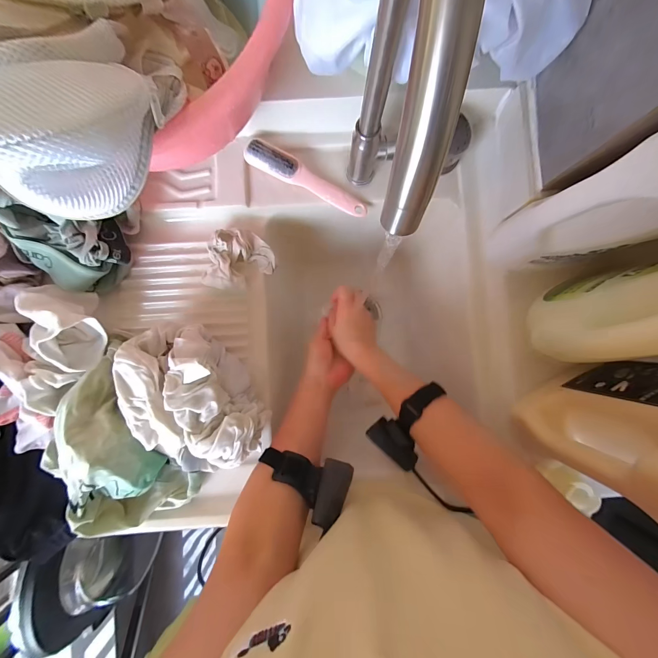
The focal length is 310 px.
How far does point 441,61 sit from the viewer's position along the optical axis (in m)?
0.12

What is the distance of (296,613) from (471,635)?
109 millimetres

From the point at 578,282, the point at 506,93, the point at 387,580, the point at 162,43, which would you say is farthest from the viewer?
the point at 506,93

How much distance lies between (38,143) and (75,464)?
1.086ft

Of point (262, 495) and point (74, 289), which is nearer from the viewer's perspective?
point (262, 495)

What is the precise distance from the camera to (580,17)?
0.29 m

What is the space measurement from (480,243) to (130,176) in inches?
16.71

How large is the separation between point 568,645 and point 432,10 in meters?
0.31

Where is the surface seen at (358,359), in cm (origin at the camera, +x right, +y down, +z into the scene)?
(4.2, 4.3, 44.7)

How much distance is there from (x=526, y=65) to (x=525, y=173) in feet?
0.38

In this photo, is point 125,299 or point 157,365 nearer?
point 157,365

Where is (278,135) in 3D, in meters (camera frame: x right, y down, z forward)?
(-0.073, -0.277, 0.443)

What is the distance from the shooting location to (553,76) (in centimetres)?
34.1

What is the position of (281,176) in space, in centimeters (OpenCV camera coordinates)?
(-6.7, -21.4, 43.5)

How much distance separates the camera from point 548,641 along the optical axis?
178mm

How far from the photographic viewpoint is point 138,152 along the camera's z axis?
223mm

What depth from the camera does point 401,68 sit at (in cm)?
28.4

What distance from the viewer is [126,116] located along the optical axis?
7.95 inches

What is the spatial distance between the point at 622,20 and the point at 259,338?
1.596 feet

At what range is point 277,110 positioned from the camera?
1.379 ft

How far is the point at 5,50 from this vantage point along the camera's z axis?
0.687 ft

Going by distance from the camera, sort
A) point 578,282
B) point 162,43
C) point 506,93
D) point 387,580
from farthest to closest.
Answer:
point 506,93 → point 578,282 → point 162,43 → point 387,580

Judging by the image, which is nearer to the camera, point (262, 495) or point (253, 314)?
point (262, 495)
